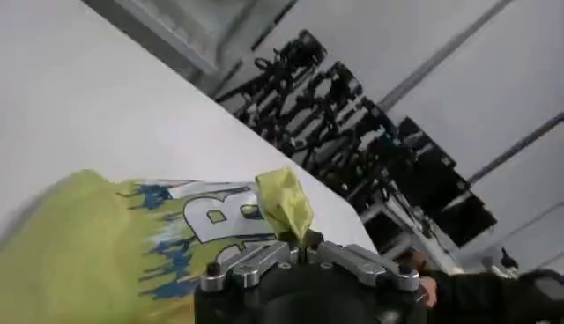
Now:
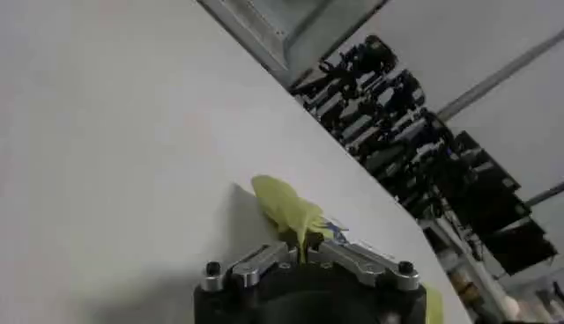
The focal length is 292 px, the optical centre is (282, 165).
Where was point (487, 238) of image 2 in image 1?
[436, 215]
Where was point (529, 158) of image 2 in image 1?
[467, 138]
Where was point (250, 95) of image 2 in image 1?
[141, 93]
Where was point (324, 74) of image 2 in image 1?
[262, 71]
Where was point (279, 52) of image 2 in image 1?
[211, 51]
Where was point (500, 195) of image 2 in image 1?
[443, 174]
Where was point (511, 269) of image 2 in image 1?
[460, 242]
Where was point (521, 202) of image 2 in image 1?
[461, 177]
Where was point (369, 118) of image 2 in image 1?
[310, 111]
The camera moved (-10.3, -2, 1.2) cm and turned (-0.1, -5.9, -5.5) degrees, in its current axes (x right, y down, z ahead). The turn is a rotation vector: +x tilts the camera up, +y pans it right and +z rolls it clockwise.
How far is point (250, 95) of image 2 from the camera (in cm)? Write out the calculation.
Match in image 1: (141, 93)
Lens distortion: small
Without the rotation = (141, 93) rotated by (0.1, 5.9, 5.5) degrees = (183, 84)
Shift in x = 183 - 250 = -67 px
Pixels from centre = 183 - 282 = -99 px
Depth = (focal length * move right - pixels from centre * move ahead) / shift = (292 * (-10.3) - (-99) * 1.2) / (-67) = (-3007.6 - (-118.8)) / (-67) = -2888.8 / (-67) = 43.1 cm
